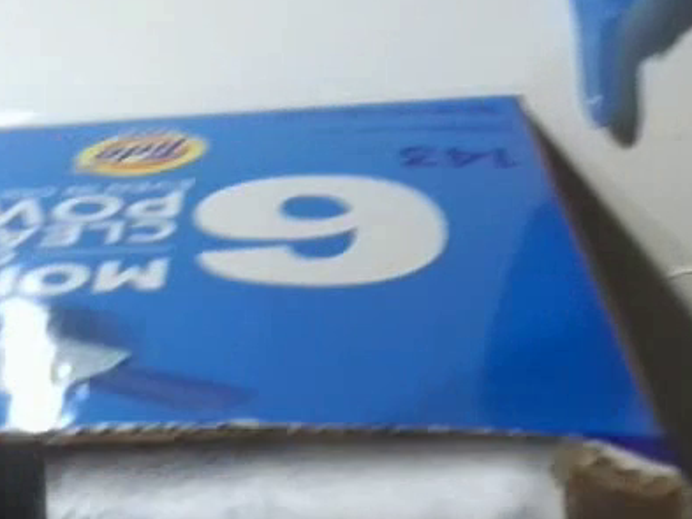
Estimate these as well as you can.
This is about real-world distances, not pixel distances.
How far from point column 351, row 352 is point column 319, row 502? It comes to 3.8 cm.
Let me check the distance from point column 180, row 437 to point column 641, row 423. ~10.5 cm
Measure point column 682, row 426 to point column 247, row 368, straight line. I'd say 31.1 cm.
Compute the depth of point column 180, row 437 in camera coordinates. The camera is 29.4 cm from point column 180, row 437.
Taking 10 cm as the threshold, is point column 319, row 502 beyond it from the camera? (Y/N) Y.
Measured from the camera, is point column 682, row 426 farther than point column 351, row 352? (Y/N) Y.
